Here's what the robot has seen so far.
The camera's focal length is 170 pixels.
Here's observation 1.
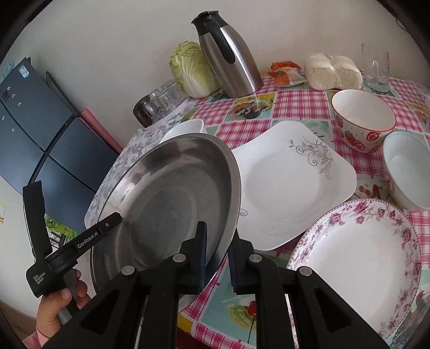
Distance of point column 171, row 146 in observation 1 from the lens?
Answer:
8.6 inches
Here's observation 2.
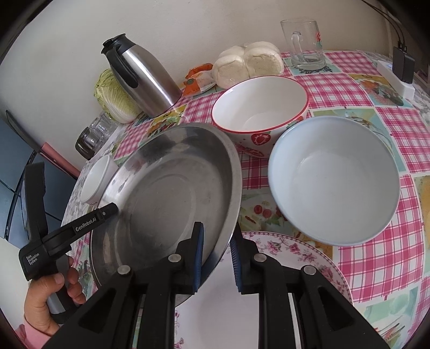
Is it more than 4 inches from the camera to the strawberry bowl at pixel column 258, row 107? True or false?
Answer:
true
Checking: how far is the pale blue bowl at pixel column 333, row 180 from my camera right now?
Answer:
4.7 inches
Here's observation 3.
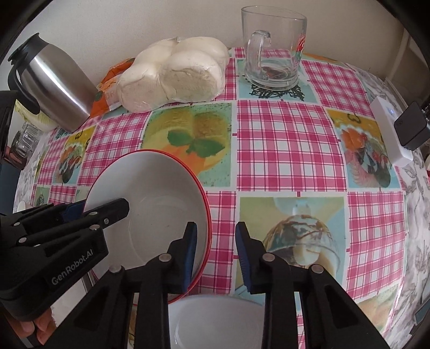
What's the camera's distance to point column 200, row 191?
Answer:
3.8 inches
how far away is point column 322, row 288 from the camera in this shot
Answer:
2.0 inches
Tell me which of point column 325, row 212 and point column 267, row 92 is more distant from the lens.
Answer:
point column 267, row 92
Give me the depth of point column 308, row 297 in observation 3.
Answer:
2.1 inches
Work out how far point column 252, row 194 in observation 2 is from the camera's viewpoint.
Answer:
7.1 inches
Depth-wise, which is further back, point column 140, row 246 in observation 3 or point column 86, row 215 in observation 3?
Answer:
point column 140, row 246 in observation 3
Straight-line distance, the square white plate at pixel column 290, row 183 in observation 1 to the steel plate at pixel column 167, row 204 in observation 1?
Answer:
6.6 inches
